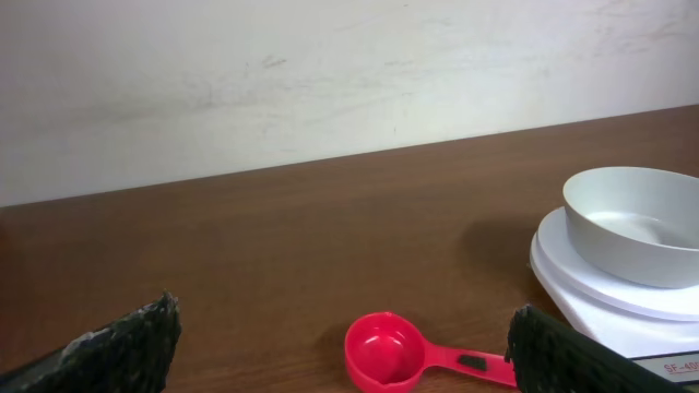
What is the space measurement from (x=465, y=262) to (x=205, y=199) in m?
0.394

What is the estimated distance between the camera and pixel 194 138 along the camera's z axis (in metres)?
0.590

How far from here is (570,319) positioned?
27.2 centimetres

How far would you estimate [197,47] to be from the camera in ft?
1.729

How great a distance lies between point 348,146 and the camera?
2.054 feet

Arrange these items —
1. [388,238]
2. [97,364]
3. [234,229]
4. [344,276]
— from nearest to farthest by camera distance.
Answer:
1. [97,364]
2. [344,276]
3. [388,238]
4. [234,229]

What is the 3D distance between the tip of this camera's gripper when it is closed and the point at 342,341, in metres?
0.219

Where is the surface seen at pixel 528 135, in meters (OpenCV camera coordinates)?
(0.313, -0.108, 0.622)

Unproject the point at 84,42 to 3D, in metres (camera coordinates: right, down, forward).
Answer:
(-0.385, -0.225, 0.508)

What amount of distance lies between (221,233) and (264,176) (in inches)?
6.33

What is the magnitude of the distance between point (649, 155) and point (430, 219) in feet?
1.183

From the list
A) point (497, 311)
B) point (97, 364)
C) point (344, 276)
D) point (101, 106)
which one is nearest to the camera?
point (97, 364)

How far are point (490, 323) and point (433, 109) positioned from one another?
16.04 inches

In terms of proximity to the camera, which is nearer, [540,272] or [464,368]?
[464,368]

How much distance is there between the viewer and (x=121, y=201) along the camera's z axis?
0.573m

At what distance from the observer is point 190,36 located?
52.0cm

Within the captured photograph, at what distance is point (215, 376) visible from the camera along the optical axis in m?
0.280

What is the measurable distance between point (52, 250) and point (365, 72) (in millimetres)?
510

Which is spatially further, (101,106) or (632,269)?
(101,106)

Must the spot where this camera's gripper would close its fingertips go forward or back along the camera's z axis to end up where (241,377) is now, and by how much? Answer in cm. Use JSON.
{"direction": "forward", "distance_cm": 18.1}

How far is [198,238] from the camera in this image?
45.5 centimetres

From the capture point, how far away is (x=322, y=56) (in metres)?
0.552

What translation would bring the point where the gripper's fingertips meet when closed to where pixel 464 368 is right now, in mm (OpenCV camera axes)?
(80, 85, 150)

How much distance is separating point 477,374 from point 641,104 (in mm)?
672

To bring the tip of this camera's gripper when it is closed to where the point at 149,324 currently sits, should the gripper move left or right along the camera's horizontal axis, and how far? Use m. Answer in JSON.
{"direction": "left", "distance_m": 0.045}

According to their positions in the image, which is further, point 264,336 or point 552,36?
point 552,36

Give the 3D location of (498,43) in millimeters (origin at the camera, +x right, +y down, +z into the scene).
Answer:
(239, -249, 570)
